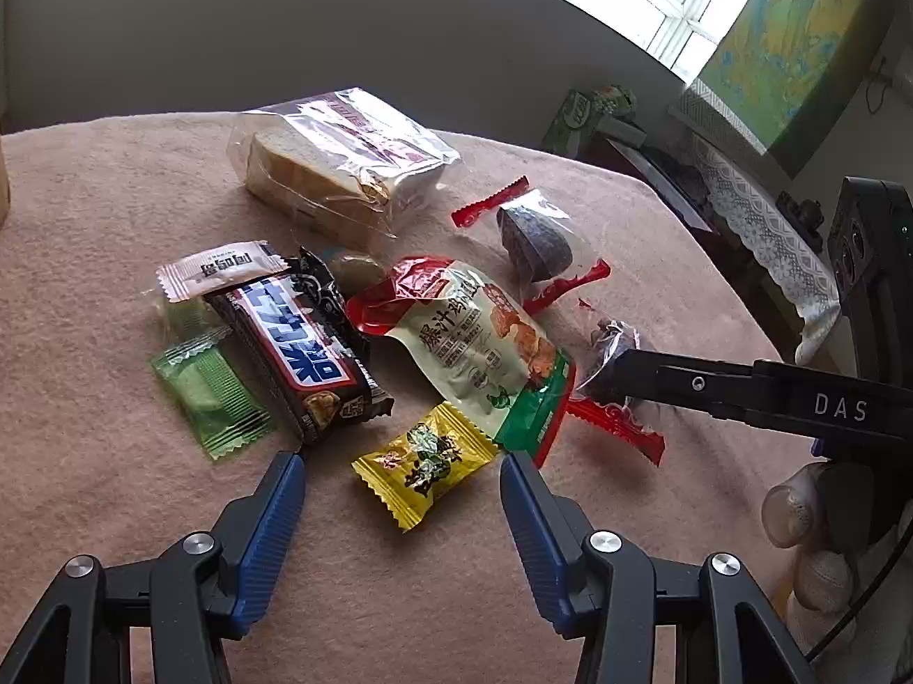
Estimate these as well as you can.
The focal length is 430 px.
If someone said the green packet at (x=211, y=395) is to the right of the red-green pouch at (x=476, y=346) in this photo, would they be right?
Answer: no
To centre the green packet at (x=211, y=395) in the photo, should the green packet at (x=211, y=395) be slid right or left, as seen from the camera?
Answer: right
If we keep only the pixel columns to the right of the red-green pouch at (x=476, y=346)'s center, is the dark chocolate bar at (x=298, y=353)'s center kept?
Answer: no
